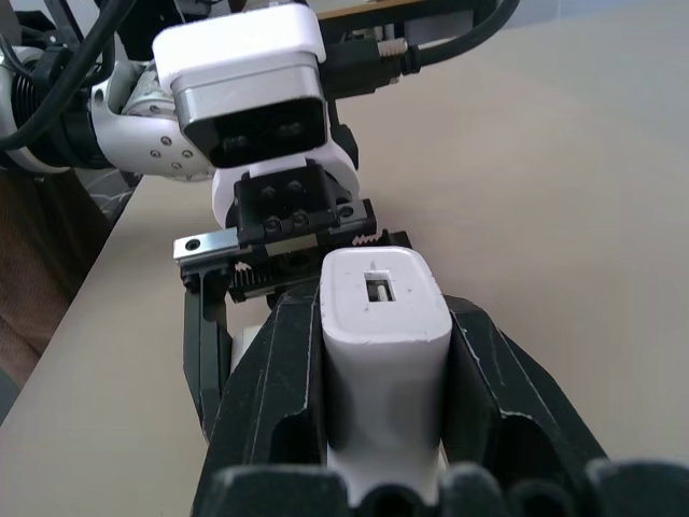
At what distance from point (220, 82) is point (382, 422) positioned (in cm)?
8.5

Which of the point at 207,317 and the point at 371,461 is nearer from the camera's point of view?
the point at 371,461

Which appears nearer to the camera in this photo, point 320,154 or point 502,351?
point 502,351

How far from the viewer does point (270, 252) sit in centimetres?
14.9

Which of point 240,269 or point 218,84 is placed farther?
point 240,269

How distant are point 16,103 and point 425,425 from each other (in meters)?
0.254

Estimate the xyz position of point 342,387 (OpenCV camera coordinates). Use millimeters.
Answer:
(1, 22, 71)

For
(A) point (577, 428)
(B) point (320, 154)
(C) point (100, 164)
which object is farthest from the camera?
(C) point (100, 164)

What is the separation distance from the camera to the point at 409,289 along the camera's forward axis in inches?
3.12

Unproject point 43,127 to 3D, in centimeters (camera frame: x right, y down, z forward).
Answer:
(-12.3, -5.4, 17.5)

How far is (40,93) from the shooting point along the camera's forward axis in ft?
0.705

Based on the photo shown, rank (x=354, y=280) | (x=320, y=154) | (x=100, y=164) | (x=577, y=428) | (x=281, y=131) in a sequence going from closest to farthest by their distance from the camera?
(x=577, y=428) → (x=354, y=280) → (x=281, y=131) → (x=320, y=154) → (x=100, y=164)

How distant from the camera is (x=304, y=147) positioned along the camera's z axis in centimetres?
13.6

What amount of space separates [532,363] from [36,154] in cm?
28.0

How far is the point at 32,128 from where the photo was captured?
0.589ft

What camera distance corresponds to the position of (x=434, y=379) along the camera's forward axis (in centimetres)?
7.1

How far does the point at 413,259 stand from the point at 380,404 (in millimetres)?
31

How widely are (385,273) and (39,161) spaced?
25.2 centimetres

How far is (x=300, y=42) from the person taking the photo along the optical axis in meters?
0.102

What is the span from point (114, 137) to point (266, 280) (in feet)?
0.467

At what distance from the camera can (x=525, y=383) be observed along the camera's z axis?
6.3 centimetres

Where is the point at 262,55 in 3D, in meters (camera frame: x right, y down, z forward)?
(-0.018, -0.048, 0.102)

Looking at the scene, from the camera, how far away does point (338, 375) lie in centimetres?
7.0
